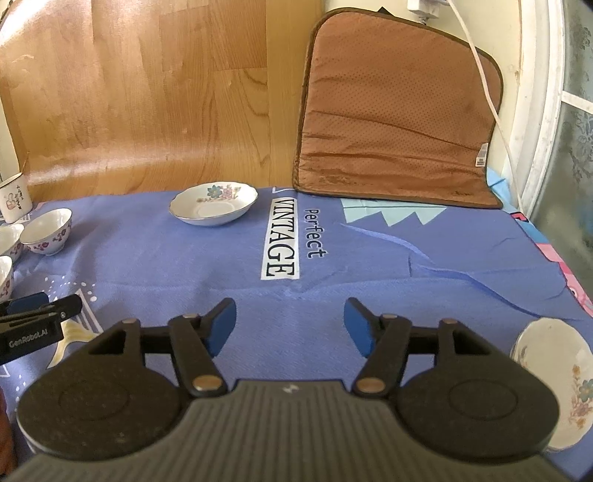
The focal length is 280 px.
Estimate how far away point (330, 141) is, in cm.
42.8
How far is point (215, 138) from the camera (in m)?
0.443
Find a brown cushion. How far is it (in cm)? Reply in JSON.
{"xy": [397, 126], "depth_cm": 40.5}
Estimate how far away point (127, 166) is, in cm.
45.4
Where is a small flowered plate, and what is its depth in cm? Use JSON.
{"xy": [214, 202], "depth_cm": 37.5}
